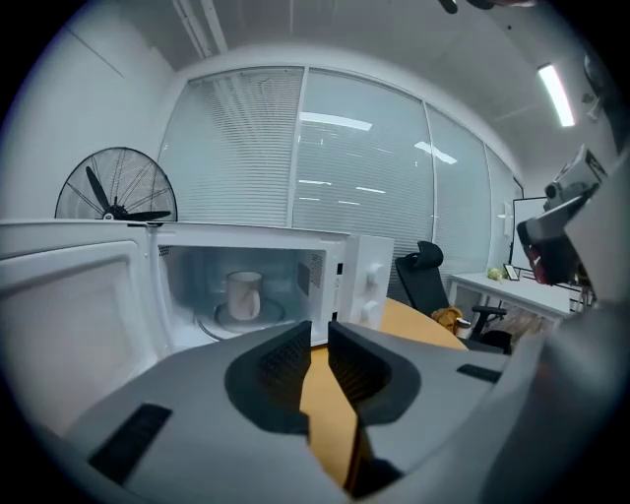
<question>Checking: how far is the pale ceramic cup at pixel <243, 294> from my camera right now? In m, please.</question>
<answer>0.282 m</answer>
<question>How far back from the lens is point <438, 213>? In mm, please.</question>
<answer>992 mm</answer>
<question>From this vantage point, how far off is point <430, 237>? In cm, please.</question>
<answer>100.6 cm</answer>
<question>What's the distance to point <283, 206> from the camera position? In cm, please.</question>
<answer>86.5 cm</answer>
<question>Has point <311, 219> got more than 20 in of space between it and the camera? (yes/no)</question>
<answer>yes</answer>
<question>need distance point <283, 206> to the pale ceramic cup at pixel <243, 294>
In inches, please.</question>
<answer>27.1 in</answer>
